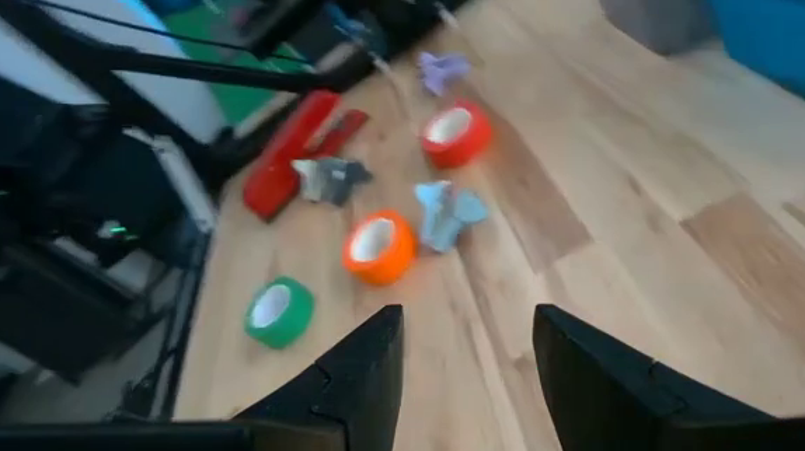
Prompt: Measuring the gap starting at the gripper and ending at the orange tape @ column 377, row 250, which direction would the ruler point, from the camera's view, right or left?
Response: Left.

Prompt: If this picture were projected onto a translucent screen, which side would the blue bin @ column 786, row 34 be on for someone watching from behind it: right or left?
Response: Left.

